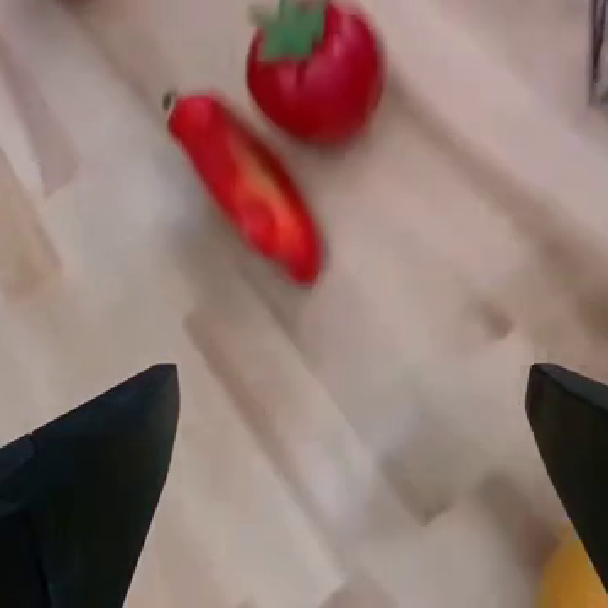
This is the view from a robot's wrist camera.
Query: The pepper at x=252, y=188: how wide (centimeters)? A rough figure will do. Digits only.
Result: 4
Query: How long would the pepper at x=252, y=188 be if I held it up to a ruler (centimeters)? A rough figure will do. Digits only.
Result: 12
Query: Give the 3D distance separating the tomato at x=318, y=70 and the pepper at x=252, y=188. Use centimeters. A rough figure will do. Digits only.
Result: 6
